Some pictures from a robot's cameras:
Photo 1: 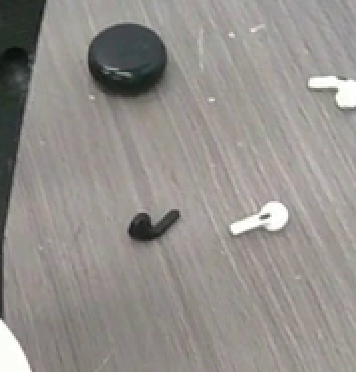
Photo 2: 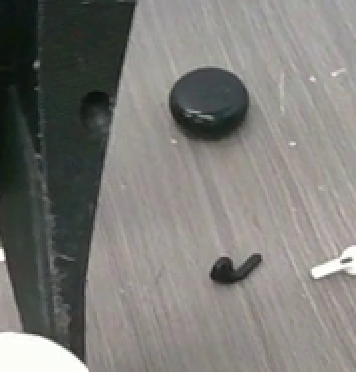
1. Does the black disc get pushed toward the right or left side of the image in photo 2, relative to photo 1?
right
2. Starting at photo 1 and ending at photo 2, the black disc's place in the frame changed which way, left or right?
right
